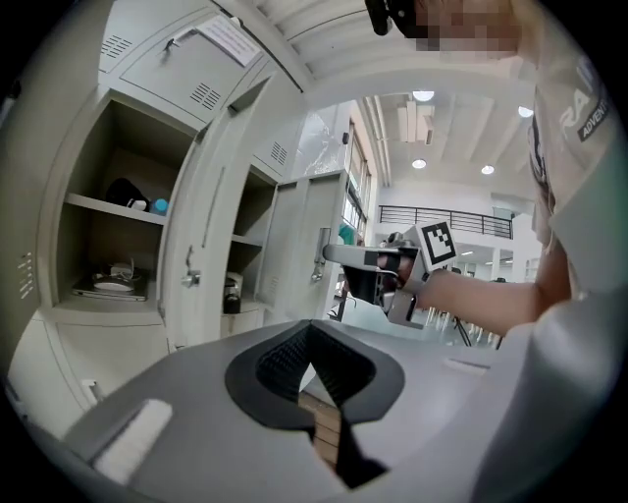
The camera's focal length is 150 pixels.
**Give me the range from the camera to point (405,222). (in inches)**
~205.9 inches.

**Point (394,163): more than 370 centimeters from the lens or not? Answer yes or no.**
Yes.

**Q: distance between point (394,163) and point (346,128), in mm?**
~4154 millimeters.

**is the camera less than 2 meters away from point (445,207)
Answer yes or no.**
No.

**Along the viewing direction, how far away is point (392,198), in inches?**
~215.8 inches.

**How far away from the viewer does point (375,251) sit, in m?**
~0.188 meters.

